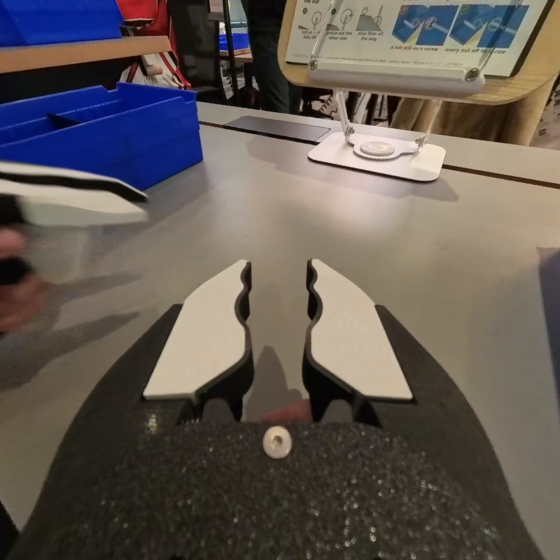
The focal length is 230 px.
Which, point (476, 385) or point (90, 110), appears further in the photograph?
point (90, 110)

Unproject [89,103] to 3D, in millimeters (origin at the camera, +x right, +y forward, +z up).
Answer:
(-344, 424, 317)

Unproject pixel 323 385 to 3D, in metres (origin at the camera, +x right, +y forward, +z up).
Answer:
(0.013, 0.069, -0.031)

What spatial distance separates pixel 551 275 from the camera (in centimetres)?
23.4

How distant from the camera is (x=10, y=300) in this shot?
0.531 feet

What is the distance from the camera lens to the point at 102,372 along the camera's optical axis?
181mm

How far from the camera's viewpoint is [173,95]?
0.398 metres

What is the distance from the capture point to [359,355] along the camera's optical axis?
0.073 metres

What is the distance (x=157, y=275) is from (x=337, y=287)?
0.698 ft

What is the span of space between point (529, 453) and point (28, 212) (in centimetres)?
31.3

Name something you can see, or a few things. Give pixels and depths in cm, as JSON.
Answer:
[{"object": "white stand", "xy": [378, 155], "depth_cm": 42.3}]

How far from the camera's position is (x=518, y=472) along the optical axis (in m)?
0.135

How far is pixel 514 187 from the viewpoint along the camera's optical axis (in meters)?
0.351

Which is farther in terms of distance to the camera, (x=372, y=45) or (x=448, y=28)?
(x=372, y=45)

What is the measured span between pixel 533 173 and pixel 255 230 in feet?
1.509

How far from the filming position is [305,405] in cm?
16.2

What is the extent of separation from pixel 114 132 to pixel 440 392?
0.414 m

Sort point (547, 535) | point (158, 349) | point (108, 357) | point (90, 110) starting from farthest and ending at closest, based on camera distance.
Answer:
point (90, 110)
point (108, 357)
point (547, 535)
point (158, 349)
